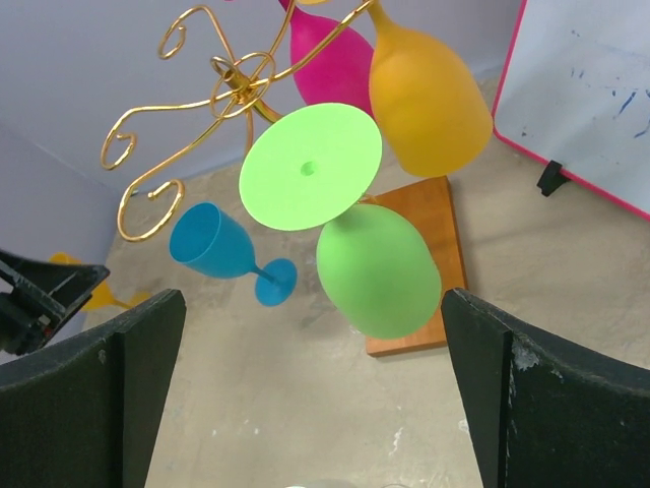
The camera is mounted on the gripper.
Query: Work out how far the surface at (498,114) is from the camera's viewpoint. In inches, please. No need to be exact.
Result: Approximately 21 in.
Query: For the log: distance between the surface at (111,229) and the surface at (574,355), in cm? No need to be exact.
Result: Approximately 106 cm.
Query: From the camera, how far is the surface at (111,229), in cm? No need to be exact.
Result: Approximately 100 cm.
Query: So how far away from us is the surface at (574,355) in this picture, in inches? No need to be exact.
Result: Approximately 3 in.
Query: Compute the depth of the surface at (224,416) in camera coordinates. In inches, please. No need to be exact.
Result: Approximately 23 in.
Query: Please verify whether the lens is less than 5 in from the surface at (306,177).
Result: Nope.
